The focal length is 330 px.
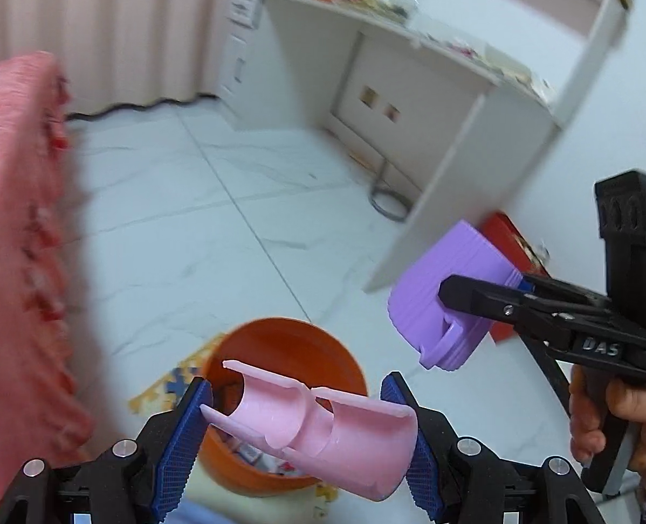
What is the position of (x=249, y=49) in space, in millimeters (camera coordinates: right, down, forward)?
(-289, -933, 1200)

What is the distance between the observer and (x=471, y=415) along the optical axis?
829 mm

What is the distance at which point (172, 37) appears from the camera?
1.25 m

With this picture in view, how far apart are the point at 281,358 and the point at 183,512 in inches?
12.48

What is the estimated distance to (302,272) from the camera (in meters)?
1.00

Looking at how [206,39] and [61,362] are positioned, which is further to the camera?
[206,39]

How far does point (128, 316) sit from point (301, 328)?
1.746 feet

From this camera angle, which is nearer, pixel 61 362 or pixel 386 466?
pixel 386 466

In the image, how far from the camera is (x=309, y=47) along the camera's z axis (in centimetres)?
132.8

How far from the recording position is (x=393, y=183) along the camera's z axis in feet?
4.98

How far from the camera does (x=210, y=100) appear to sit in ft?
5.59

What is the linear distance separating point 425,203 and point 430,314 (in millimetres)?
661

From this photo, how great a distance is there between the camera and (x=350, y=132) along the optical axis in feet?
5.44

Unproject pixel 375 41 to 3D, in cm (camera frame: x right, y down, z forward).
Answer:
(27.7, -109.9, 136.6)

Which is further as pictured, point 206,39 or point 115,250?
point 206,39

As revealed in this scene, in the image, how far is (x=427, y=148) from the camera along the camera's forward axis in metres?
1.36

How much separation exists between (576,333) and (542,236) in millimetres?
1082

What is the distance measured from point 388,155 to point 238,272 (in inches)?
38.79

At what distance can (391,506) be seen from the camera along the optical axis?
57.6 centimetres

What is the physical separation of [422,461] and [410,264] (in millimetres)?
1000

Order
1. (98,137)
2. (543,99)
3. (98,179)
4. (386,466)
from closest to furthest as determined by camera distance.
(386,466) < (543,99) < (98,179) < (98,137)

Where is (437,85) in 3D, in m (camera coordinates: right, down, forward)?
(0.494, -0.761, 1.211)

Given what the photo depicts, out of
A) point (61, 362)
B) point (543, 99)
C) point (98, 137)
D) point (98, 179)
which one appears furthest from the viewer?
point (98, 137)
